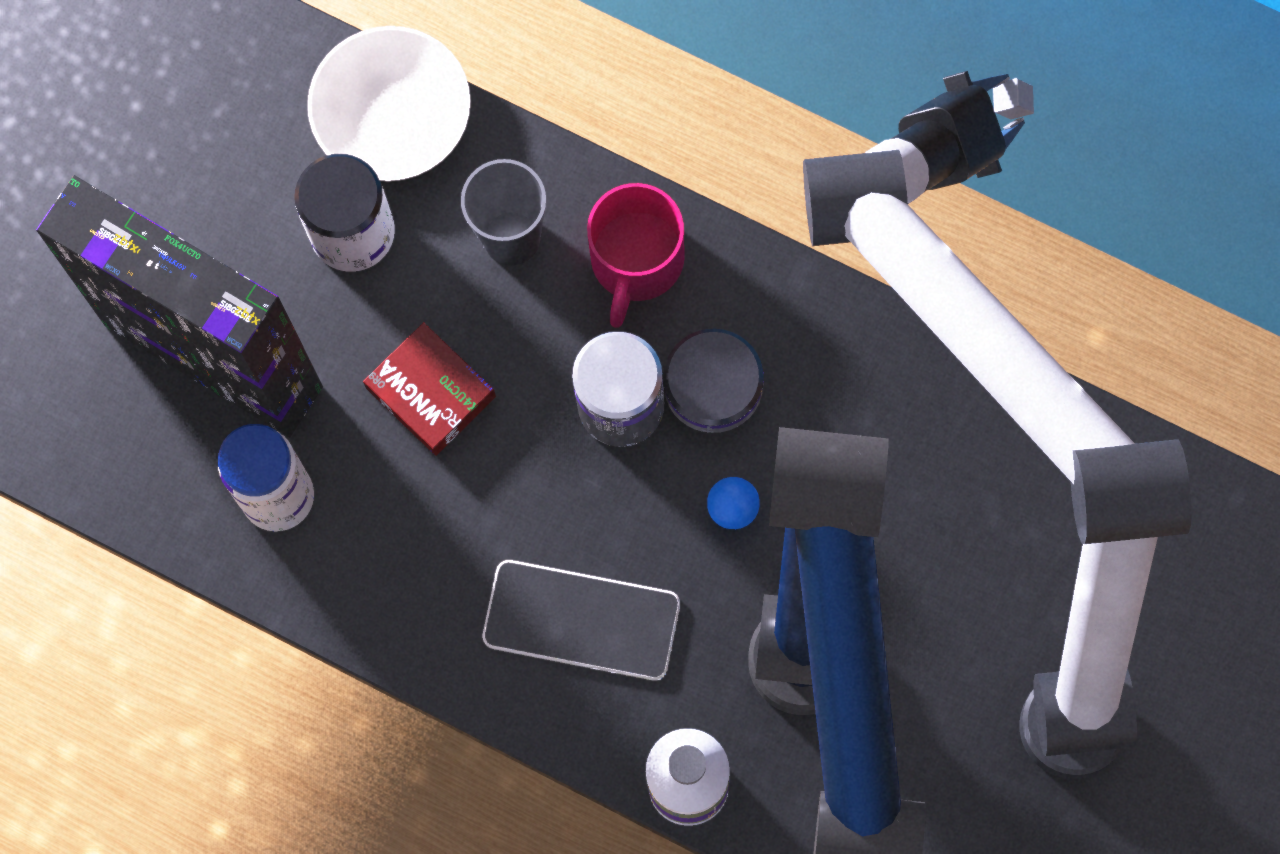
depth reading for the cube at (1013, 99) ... 2.56 m
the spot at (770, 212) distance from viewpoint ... 3.37 m
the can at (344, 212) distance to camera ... 2.62 m
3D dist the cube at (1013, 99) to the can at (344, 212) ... 0.56 m
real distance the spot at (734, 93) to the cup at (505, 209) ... 0.73 m
